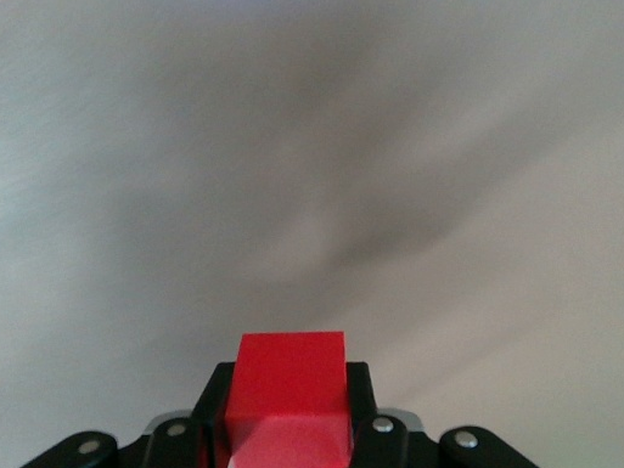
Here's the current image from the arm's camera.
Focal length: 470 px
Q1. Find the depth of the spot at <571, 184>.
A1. 0.190 m.

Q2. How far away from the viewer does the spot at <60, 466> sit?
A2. 0.104 m.

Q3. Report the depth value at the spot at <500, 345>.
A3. 0.250 m.

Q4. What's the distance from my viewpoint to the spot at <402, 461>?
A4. 0.103 m.

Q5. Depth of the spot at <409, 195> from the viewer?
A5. 0.190 m.

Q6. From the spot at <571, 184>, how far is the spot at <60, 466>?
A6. 0.196 m.

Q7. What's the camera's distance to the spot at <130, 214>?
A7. 0.189 m.

